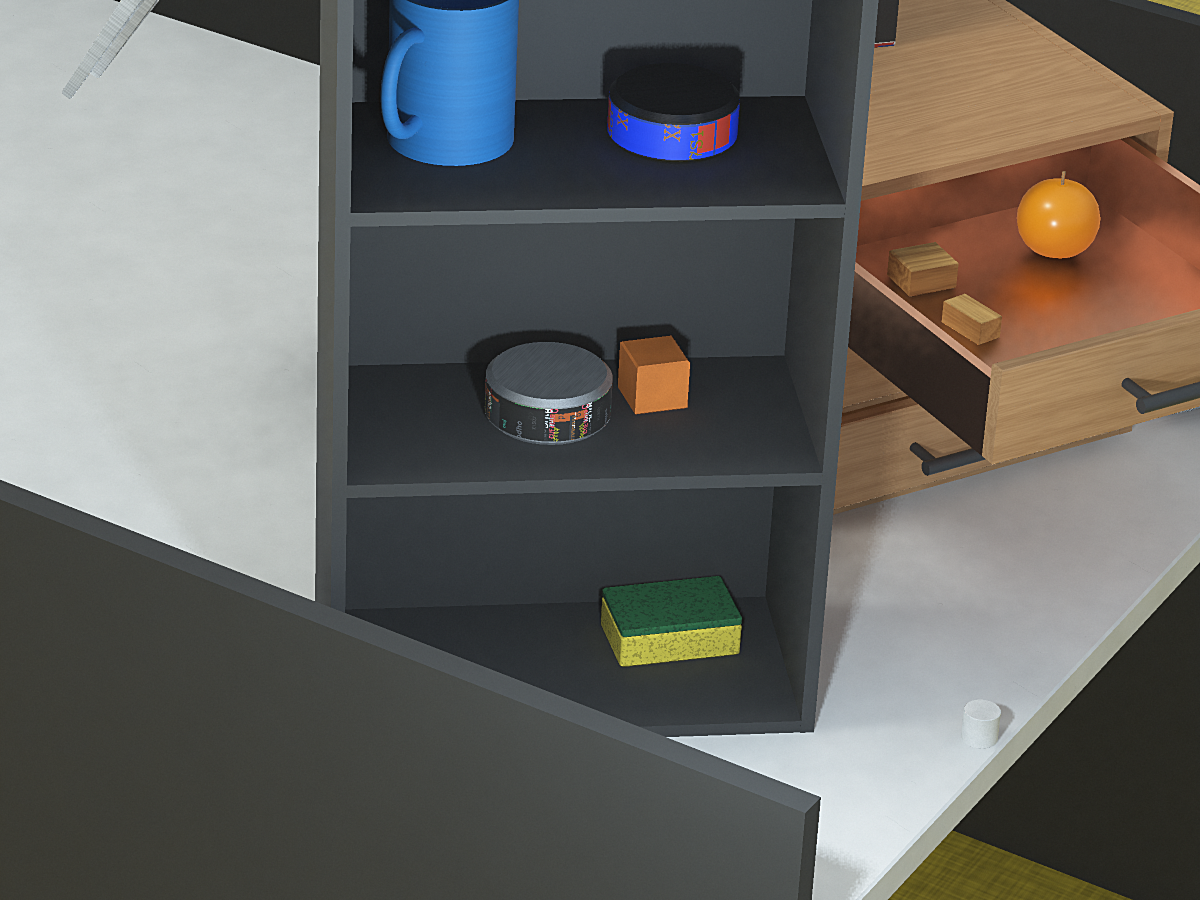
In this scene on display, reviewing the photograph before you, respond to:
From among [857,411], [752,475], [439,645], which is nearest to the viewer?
[752,475]

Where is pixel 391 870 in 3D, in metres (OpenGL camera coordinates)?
(-0.138, -0.279, -2.642)

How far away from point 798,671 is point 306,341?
61.8 cm

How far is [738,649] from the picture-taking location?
280.1cm

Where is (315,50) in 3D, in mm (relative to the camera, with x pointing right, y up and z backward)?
(-272, 381, -3806)

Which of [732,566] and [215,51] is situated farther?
[215,51]

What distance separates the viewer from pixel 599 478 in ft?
8.585

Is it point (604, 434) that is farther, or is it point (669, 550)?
point (669, 550)

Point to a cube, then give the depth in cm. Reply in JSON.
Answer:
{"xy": [653, 374], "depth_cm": 267.6}

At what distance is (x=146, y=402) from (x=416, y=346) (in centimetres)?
42.4

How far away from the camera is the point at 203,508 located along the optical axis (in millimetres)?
2957

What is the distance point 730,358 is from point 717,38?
244 millimetres

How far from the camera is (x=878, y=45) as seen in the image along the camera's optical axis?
304.3cm

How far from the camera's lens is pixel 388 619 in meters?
2.824

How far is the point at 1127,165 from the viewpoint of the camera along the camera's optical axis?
299.0 cm

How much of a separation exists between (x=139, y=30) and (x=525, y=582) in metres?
1.016

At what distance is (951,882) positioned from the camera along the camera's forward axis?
146.91 inches

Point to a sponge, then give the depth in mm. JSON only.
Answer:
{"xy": [671, 621], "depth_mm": 2780}

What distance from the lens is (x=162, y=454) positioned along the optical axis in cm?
302.0
